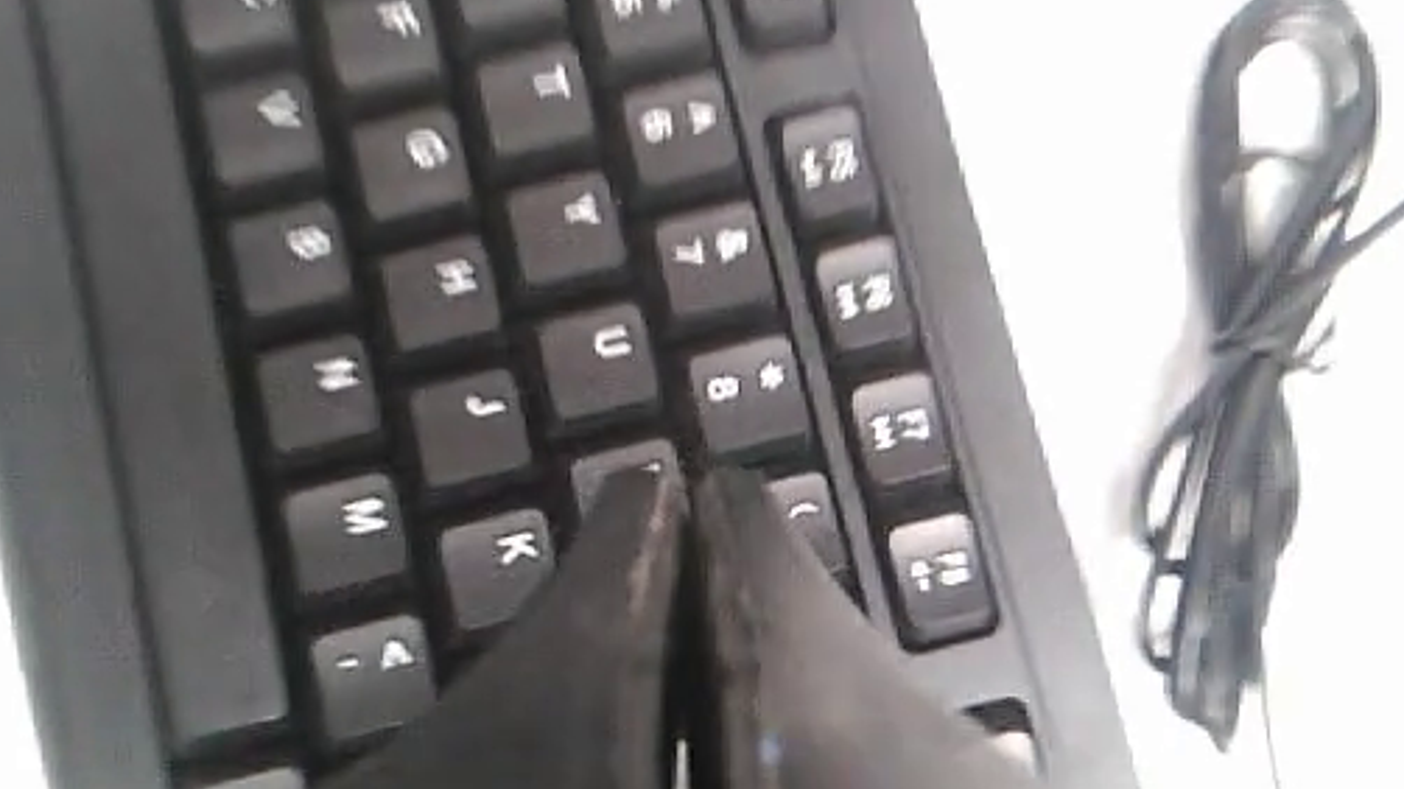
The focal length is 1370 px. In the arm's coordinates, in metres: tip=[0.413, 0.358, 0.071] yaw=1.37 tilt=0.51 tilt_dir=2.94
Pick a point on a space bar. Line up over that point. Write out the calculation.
Space bar: pixel (202, 572)
Spot straight below the gripper: (667, 587)
Gap right in the picture ≈ -0.062 m
Gap up in the picture ≈ 0.002 m
Picture right, in the arm's axes = (cos(yaw), sin(yaw)) = (cos(1.37), sin(1.37)) = (0.199, 0.980)
Picture up, in the arm's axes = (-sin(yaw), cos(yaw)) = (-0.980, 0.199)
Move = gap right × picture right + gap up × picture up = -0.062 × (0.199, 0.980) + 0.002 × (-0.980, 0.199) = (-0.014, -0.060) m
Goal = tip + move = (0.413, 0.358) + (-0.014, -0.060) = (0.399, 0.298) m
Distance to move = √((-0.014)² + (-0.060)²) = 0.062 m
Lined up before the move (within 0.02 m)? 0.062 ≥ 0.02, so no
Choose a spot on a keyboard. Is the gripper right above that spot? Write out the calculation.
Keyboard: pixel (437, 110)
Spot straight below the gripper: (667, 587)
Gap right in the picture ≈ -0.034 m
Gap up in the picture ≈ 0.065 m
Picture right, in the arm's axes = (cos(yaw), sin(yaw)) = (cos(1.37), sin(1.37)) = (0.199, 0.980)
Picture up, in the arm's axes = (-sin(yaw), cos(yaw)) = (-0.980, 0.199)
Move = gap right × picture right + gap up × picture up = -0.034 × (0.199, 0.980) + 0.065 × (-0.980, 0.199) = (-0.070, -0.020) m
Goal = tip + move = (0.413, 0.358) + (-0.070, -0.020) = (0.343, 0.338) m
Distance to move = √((-0.070)² + (-0.020)²) = 0.073 m
Lined up (within 0.02 m)? 0.073 ≥ 0.02, so no
